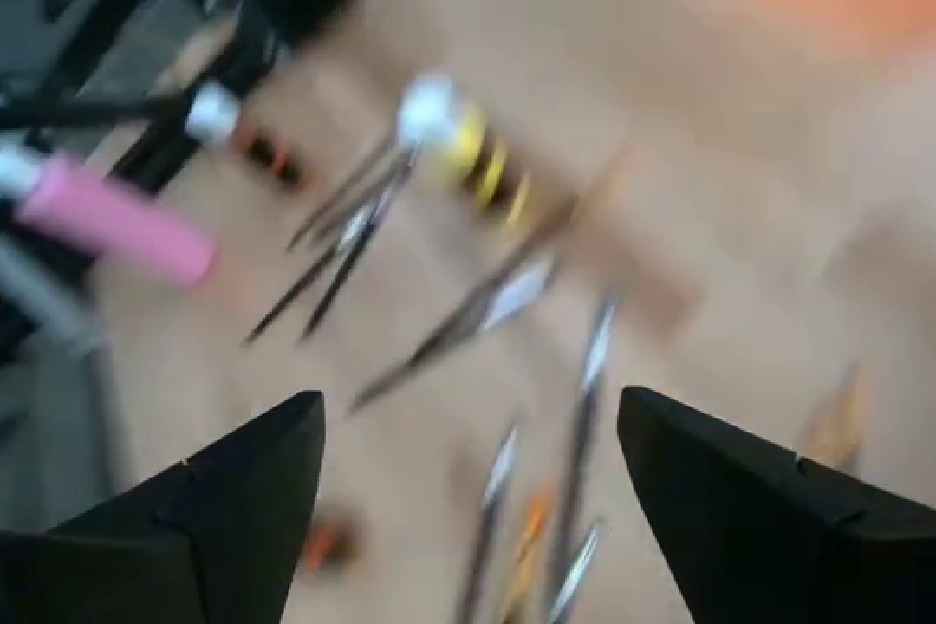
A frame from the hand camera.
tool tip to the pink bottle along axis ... 11.8 inches
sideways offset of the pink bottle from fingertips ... Left: 10.2 inches
